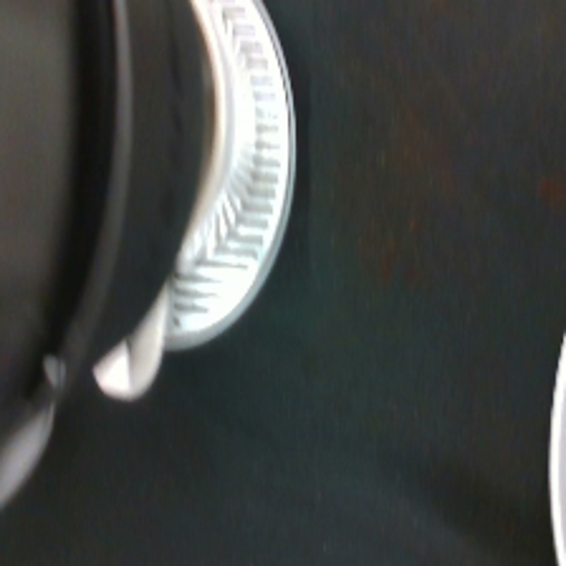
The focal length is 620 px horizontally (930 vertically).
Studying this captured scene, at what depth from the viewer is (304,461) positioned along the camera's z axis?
380 mm

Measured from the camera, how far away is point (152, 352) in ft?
1.06

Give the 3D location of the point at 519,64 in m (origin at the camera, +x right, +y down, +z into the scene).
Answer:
(0.129, -0.084, 0.357)

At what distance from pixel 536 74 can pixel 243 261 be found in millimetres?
181

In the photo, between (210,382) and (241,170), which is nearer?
(241,170)

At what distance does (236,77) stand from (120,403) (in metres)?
0.15

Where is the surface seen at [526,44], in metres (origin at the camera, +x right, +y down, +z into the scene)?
(0.133, -0.091, 0.356)

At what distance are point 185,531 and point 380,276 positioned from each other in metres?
0.16

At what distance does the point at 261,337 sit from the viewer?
0.38 m

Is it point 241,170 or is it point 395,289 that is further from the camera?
point 395,289

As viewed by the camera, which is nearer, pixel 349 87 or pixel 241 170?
pixel 241 170

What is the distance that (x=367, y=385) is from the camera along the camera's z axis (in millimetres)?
375

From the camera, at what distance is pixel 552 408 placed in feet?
1.21

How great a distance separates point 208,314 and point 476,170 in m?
0.17

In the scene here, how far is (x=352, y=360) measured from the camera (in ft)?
1.23

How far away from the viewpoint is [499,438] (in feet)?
1.22

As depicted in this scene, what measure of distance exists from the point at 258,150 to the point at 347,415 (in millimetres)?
120

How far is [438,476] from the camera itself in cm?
37.6

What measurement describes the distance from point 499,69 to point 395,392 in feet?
0.46

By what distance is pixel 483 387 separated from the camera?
0.37 m

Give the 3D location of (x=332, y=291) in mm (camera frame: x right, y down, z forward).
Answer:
(24, 3, 372)
